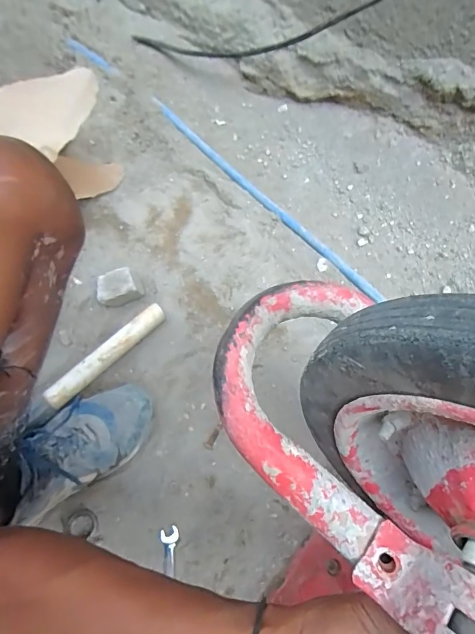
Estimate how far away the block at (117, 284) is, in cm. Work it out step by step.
Endpoints: (96, 296), (139, 279)
Real span ~ 7.8 cm
Span in the image = sqrt((139 - 96)**2 + (296 - 279)**2) = 46 px
Focal length ~ 400 px
Distance from the camera = focal length * real span / span in the image = 400 * 7.8 / 46 = 67.8 cm
